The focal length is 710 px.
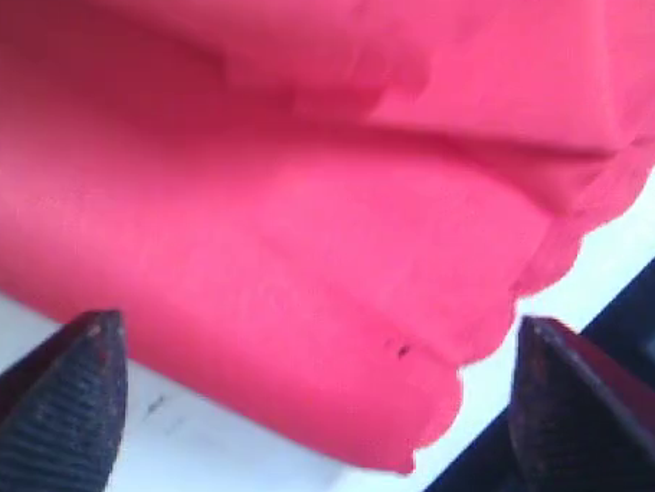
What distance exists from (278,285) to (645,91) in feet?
0.474

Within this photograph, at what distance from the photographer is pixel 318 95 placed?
0.186 meters

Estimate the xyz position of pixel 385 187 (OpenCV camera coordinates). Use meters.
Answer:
(0.018, -0.018, 0.216)

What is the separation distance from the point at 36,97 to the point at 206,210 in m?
0.051

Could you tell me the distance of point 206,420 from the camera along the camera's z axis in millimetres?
237

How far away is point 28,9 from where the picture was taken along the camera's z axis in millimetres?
153

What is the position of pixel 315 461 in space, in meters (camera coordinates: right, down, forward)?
(-0.004, 0.078, 0.269)

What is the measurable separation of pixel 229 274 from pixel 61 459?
0.348 ft

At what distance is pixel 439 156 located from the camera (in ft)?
0.721

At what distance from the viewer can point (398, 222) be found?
8.78 inches

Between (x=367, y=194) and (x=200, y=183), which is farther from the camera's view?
(x=367, y=194)

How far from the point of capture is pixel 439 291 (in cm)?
24.1

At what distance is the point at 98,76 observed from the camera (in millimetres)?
165

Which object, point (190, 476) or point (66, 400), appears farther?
point (190, 476)

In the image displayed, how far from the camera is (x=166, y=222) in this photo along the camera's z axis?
18.5 cm

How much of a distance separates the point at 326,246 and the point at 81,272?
0.070 metres

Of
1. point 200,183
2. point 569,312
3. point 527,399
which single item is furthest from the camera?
point 569,312

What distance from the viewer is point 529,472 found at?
0.380ft

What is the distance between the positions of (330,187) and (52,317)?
8.4cm

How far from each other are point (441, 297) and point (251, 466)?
8.9 cm

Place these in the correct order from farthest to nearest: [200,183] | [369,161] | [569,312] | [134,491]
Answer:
1. [569,312]
2. [134,491]
3. [369,161]
4. [200,183]

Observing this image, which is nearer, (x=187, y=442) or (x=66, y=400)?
(x=66, y=400)

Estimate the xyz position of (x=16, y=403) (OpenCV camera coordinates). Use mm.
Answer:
(-37, 18, 86)
